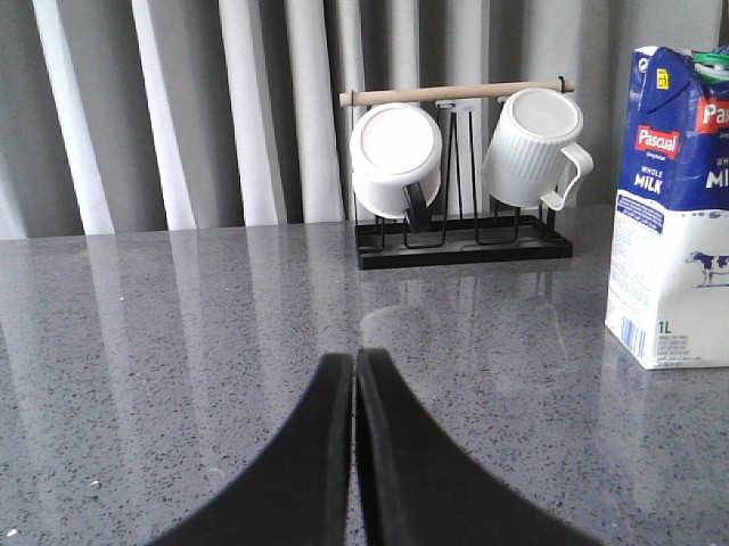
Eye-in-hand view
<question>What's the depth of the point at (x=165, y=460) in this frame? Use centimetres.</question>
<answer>31.4</answer>
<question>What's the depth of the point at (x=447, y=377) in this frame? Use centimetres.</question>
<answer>37.7</answer>
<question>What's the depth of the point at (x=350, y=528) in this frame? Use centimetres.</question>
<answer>26.6</answer>
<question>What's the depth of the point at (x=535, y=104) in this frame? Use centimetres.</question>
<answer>54.3</answer>
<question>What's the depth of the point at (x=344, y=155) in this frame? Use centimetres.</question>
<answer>75.5</answer>
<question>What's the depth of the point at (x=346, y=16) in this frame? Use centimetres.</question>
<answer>69.1</answer>
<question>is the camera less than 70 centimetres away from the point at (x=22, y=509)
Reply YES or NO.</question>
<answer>YES.</answer>
